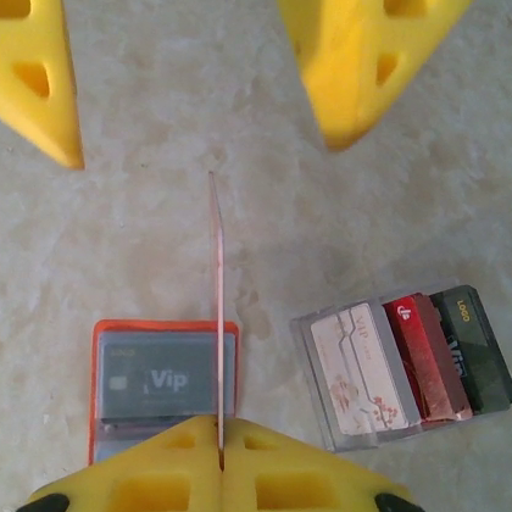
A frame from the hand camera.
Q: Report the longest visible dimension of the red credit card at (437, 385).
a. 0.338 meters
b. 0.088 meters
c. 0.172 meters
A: b. 0.088 meters
